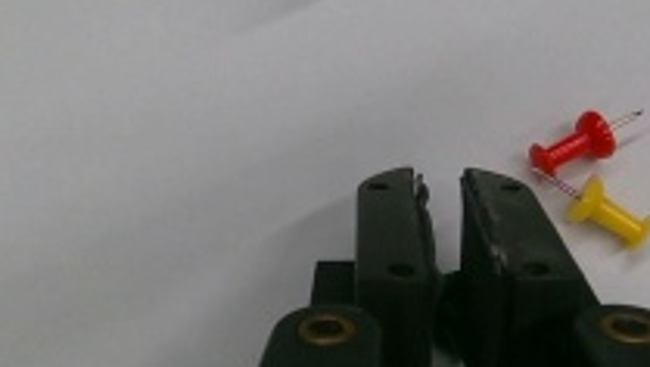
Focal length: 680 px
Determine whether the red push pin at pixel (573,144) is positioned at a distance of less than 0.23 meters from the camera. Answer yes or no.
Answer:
Yes.
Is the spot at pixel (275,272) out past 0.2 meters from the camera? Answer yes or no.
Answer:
No.
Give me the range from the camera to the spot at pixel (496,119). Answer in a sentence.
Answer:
It's roughly 0.122 meters from the lens.
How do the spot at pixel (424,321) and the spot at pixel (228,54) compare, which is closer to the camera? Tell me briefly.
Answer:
Closer: the spot at pixel (424,321)
